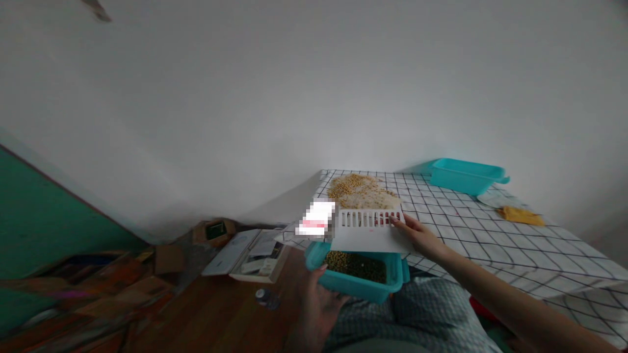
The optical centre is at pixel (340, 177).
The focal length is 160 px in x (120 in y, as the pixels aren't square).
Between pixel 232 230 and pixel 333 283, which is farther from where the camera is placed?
pixel 232 230

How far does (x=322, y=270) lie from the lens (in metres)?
0.293

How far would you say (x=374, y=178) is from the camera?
2.101ft

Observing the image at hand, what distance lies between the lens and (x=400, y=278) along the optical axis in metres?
0.291

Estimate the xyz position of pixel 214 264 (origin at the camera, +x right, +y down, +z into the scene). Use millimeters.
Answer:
(-729, 673, 902)

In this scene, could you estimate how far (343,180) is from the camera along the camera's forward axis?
600 mm

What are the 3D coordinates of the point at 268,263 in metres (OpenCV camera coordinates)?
(-0.404, 0.641, 0.874)

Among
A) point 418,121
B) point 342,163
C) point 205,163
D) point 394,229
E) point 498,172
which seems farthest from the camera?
point 205,163

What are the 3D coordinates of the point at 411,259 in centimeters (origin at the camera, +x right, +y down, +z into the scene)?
(20.9, 31.6, 45.1)

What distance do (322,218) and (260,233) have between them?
887mm

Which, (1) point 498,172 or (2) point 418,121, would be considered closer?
(1) point 498,172

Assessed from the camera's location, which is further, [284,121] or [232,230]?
[232,230]

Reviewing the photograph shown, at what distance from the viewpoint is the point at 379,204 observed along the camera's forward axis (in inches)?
18.37

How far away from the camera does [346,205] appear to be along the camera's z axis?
46.8cm

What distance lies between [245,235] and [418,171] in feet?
4.020

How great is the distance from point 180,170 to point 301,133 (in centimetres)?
91.8

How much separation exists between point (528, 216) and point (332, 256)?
0.542 meters

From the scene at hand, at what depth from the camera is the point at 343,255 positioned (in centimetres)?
43.0

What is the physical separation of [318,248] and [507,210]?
531 mm

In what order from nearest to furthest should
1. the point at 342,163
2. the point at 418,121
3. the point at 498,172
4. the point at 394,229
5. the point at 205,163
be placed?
the point at 394,229 < the point at 498,172 < the point at 418,121 < the point at 342,163 < the point at 205,163

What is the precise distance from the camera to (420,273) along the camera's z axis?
475 millimetres

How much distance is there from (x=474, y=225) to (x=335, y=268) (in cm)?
37.7

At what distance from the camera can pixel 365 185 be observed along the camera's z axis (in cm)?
55.1
